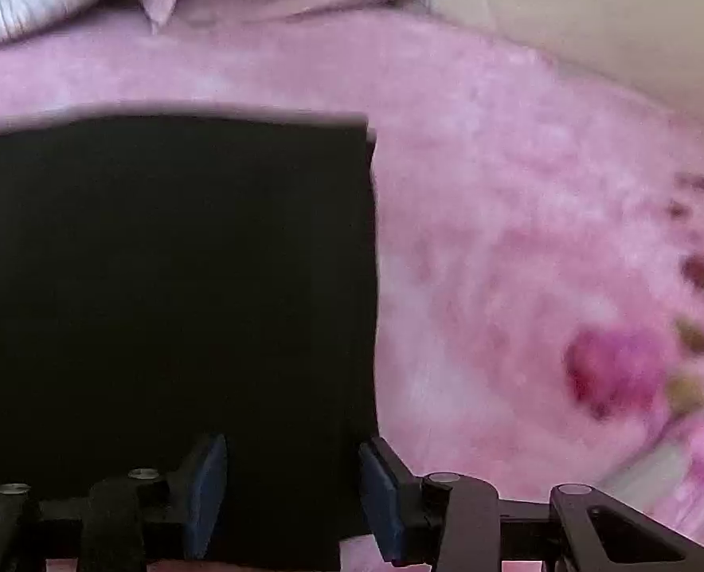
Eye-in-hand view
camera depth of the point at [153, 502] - 3.6 in
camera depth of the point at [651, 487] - 7.7 in
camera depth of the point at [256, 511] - 5.4 in
